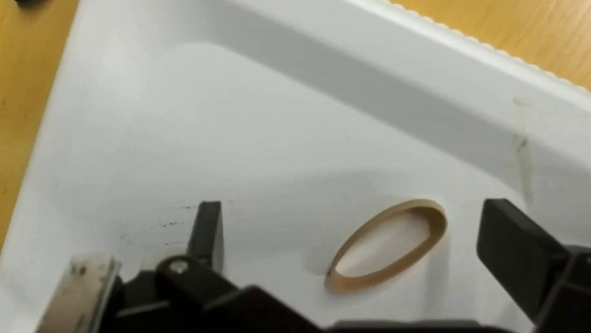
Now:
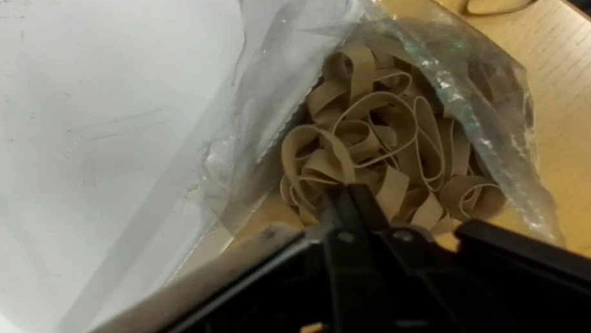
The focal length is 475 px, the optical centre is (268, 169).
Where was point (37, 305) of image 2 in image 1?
out of view
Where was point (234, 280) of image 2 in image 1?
on the gripper
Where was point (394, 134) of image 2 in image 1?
out of view
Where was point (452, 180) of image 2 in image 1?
out of view
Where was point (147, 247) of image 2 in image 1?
out of view
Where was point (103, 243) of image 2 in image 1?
out of view
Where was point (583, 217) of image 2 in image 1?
out of view
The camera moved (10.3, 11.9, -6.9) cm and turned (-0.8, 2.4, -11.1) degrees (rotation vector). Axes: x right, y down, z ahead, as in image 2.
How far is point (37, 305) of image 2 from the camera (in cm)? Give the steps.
Match in image 1: out of view, so can't triangulate
Depth ≈ 32.9 cm
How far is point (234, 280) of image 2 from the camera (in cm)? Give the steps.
Match in image 1: it moves with the camera, so can't triangulate
Depth ≈ 10.7 cm
